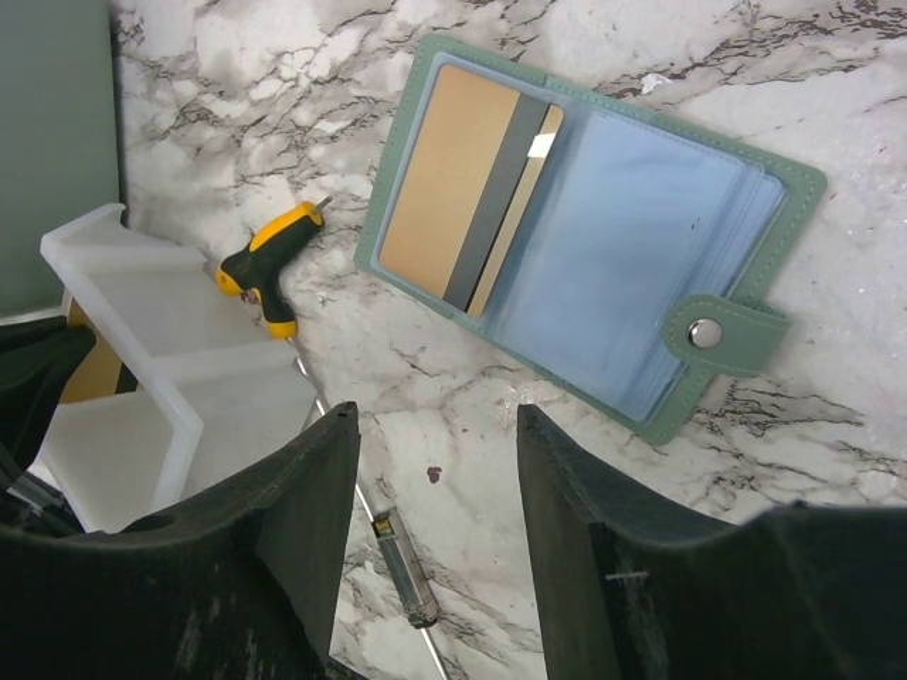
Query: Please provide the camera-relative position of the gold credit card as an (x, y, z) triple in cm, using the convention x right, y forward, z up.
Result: (1.1, 21.1, 8.0)
